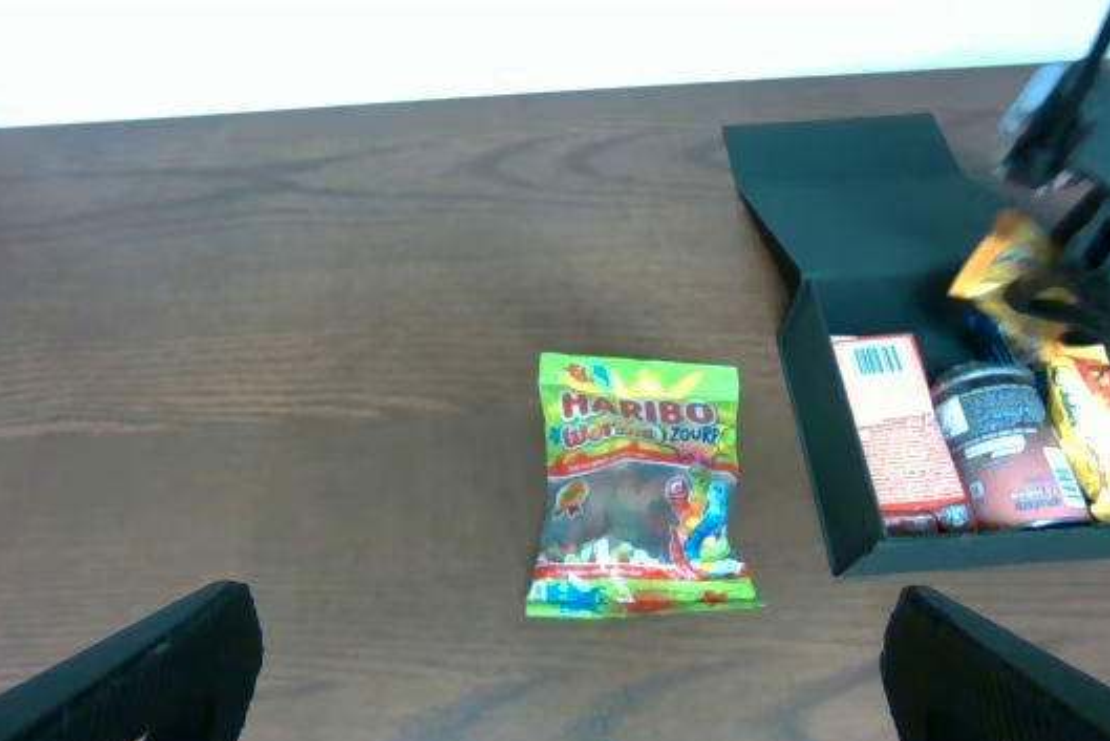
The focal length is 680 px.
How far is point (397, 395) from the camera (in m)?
0.52
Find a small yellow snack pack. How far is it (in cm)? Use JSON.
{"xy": [1098, 408], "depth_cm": 40.0}
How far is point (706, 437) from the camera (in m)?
0.46
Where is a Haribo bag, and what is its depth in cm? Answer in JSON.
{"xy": [636, 557], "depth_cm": 41.3}
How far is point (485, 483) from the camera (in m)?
0.48
